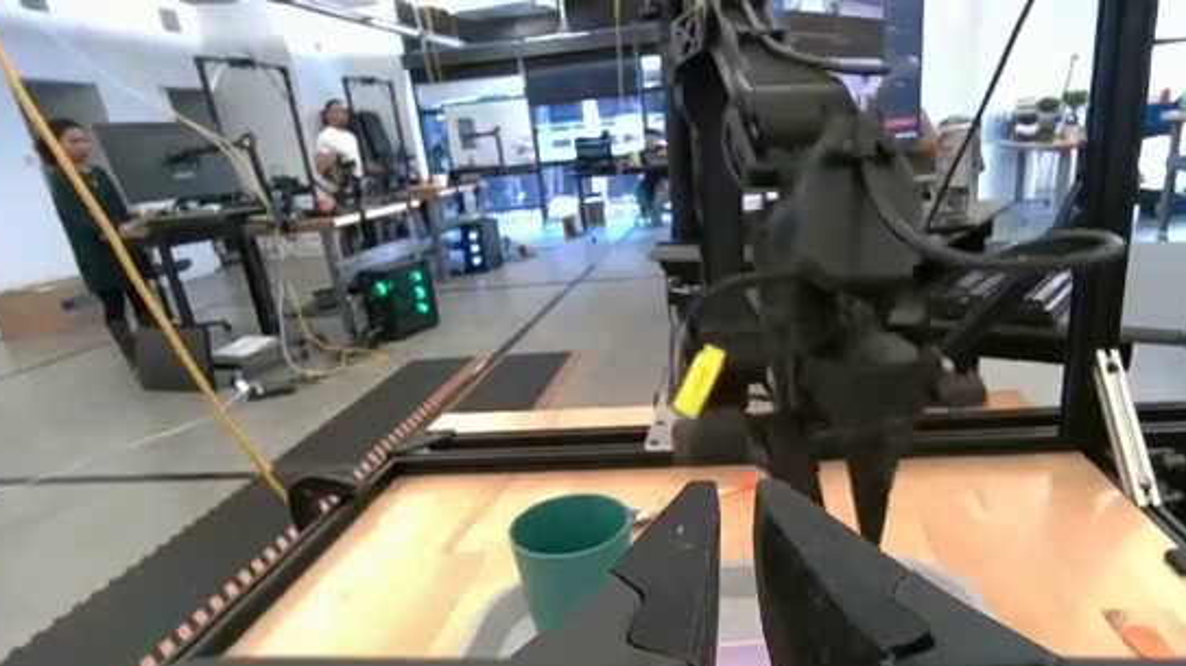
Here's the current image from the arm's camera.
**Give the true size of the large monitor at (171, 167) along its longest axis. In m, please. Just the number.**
0.71

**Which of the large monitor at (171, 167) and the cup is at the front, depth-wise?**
cup

